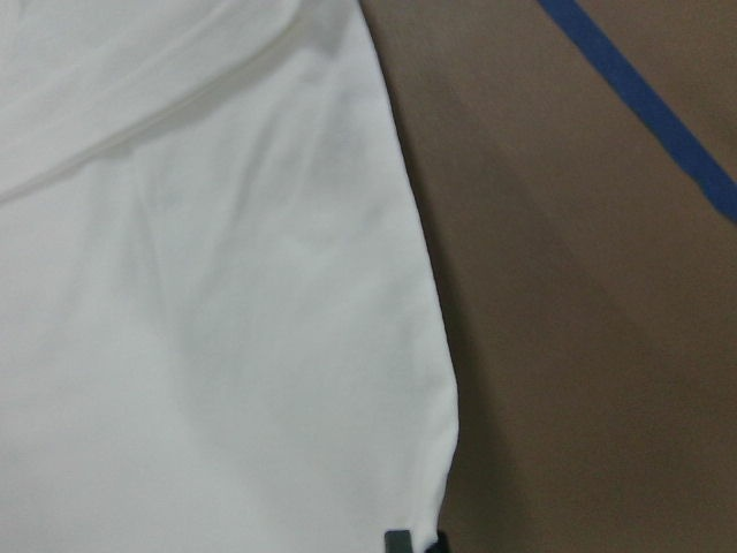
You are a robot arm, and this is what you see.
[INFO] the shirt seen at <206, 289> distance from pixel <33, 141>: 13 centimetres.
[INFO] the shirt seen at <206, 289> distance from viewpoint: 24 centimetres.
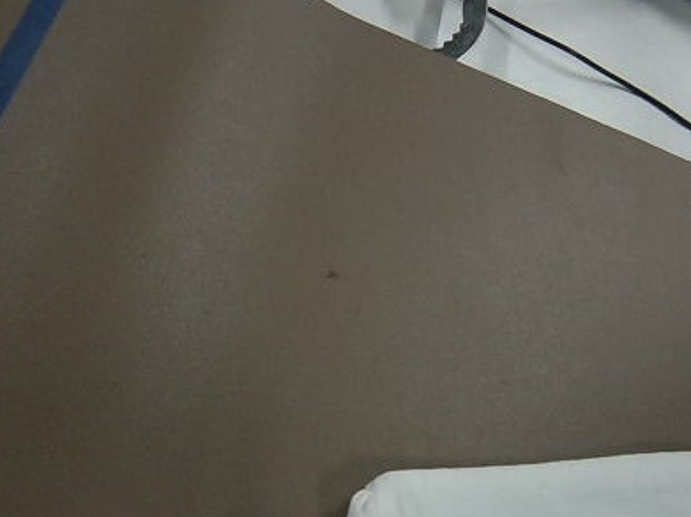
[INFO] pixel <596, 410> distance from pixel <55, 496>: 18 centimetres.
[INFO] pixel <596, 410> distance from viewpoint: 29 centimetres.
